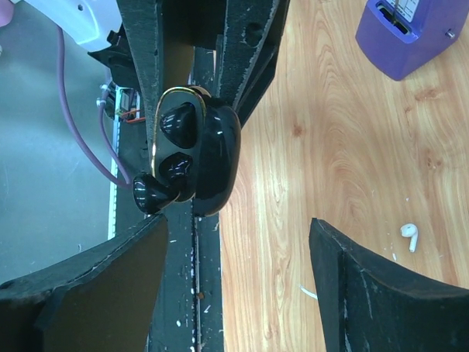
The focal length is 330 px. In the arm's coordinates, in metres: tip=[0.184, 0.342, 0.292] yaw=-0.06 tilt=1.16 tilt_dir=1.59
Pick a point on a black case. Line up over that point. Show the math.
Black case: at (212, 154)
Going straight down, the gripper lands at: (292, 259)
Gap right in the image ≈ -0.003 m
Gap up in the image ≈ 0.024 m
Image right, in the arm's axes = (cos(yaw), sin(yaw)) = (cos(-0.06), sin(-0.06)) = (0.998, -0.060)
Image up, in the arm's axes = (-sin(yaw), cos(yaw)) = (0.060, 0.998)
Move = gap right × image right + gap up × image up = -0.003 × (0.998, -0.060) + 0.024 × (0.060, 0.998) = (-0.002, 0.024) m
Target = tip + move = (0.184, 0.342) + (-0.002, 0.024) = (0.182, 0.366) m
Length of the move = √((-0.002)² + 0.024²) = 0.024 m
Lined up already (within 0.02 m)? 0.024 ≥ 0.02, so no
